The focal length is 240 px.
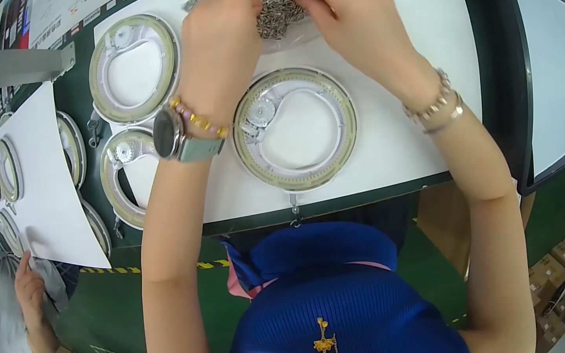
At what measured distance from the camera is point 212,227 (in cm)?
30.8

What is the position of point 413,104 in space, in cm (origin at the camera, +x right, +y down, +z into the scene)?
(10.6, -5.8, 16.9)

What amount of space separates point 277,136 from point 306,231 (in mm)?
186

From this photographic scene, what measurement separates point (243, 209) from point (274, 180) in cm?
6.6

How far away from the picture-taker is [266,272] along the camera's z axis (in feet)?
1.236

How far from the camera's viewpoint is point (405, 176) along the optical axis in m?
0.282

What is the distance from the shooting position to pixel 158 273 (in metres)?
0.205

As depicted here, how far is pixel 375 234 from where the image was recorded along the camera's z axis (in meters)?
0.390

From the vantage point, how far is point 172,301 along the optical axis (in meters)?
0.203

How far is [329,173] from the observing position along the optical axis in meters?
0.258

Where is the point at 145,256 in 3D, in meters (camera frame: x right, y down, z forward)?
(-0.139, 0.081, 0.207)

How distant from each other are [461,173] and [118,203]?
0.417 metres

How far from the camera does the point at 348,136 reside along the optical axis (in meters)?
0.243

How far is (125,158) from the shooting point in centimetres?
24.7

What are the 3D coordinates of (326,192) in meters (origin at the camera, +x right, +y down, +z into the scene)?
(0.052, 0.019, 0.289)
